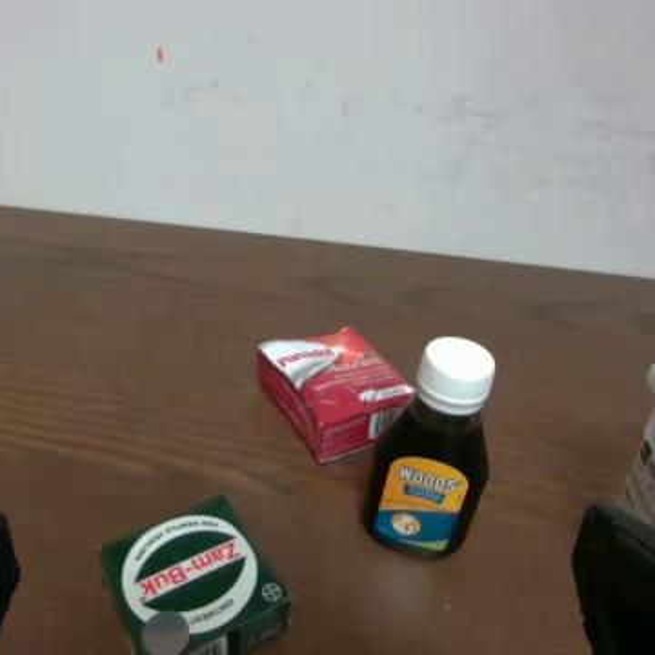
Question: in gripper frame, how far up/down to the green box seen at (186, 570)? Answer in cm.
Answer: 12.7 down

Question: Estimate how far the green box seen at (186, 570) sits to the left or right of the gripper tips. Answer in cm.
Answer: 3.9 left

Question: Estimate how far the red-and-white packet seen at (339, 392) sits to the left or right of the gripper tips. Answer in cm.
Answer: 3.4 right

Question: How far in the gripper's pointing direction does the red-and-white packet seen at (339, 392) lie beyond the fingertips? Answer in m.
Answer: 0.222

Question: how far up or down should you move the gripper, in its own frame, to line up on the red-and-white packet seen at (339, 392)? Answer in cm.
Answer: 11.2 down

